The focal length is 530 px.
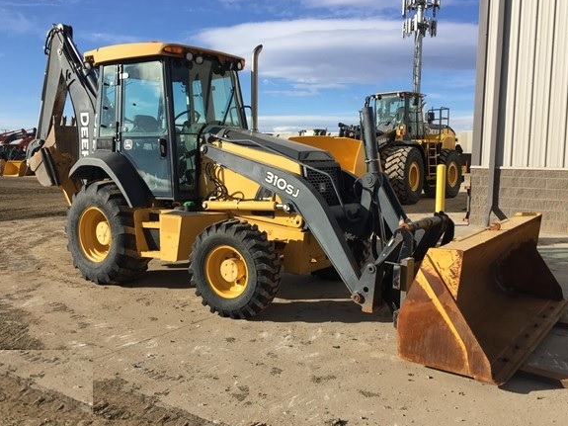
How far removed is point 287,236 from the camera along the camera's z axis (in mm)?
5329

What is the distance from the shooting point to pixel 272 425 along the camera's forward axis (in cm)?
323

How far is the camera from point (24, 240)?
9.55m

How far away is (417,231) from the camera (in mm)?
4683

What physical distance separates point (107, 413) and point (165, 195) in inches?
120

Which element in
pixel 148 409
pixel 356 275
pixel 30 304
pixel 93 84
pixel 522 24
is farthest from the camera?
pixel 522 24

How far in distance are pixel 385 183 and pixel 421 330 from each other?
1.76 metres

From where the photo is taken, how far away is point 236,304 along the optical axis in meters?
5.03

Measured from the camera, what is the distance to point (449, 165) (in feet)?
53.4

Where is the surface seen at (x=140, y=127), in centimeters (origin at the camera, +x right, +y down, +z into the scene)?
(-165, -98, 612)

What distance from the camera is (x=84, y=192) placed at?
255 inches

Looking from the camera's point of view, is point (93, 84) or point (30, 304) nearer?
point (30, 304)

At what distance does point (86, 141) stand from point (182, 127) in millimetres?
1824

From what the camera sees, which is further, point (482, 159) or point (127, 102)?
point (482, 159)

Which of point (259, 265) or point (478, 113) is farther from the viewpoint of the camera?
point (478, 113)

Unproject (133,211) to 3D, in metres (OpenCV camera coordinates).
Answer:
(-1.71, -0.02, 6.07)

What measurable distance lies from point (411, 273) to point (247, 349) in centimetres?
148

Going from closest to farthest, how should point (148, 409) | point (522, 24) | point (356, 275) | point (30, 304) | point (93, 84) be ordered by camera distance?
point (148, 409)
point (356, 275)
point (30, 304)
point (93, 84)
point (522, 24)

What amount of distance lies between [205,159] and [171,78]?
95cm

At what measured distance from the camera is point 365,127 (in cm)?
496

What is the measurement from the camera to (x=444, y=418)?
3286 millimetres

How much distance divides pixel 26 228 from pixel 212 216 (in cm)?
689

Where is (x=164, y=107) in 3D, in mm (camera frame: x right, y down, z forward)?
(-1310, -1159, 5832)
